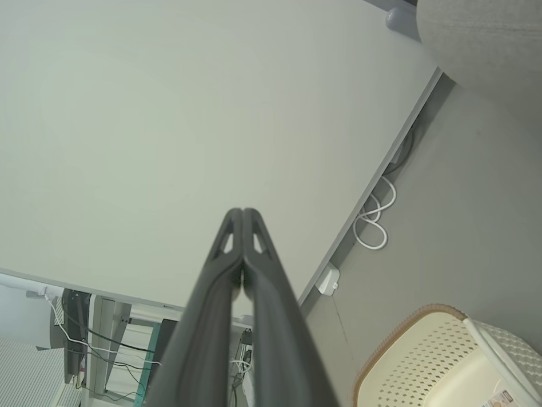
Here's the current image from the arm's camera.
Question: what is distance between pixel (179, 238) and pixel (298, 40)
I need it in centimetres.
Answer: Measured point to point, pixel (179, 238) and pixel (298, 40) are 58.1 centimetres apart.

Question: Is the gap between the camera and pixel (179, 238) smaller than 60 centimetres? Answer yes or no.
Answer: No

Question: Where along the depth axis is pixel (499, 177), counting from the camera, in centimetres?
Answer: From the viewpoint of this photo, pixel (499, 177) is 54.1 centimetres away.

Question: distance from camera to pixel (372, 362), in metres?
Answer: From the viewpoint of this photo, pixel (372, 362) is 0.496 metres away.

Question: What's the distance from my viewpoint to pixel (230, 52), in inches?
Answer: Along the camera's viewing axis, pixel (230, 52) is 22.5 inches out.

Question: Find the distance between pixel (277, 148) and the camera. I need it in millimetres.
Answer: The z-distance from the camera to pixel (277, 148) is 690 millimetres.

